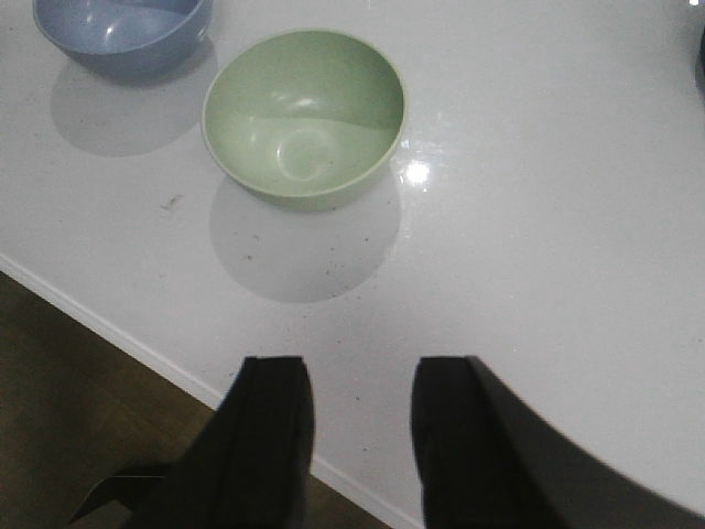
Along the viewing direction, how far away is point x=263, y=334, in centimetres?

35.1 centimetres

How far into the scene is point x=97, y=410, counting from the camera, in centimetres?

107.2 centimetres

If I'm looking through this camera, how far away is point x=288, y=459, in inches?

3.3 inches

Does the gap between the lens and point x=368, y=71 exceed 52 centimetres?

no

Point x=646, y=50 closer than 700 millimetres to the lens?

yes

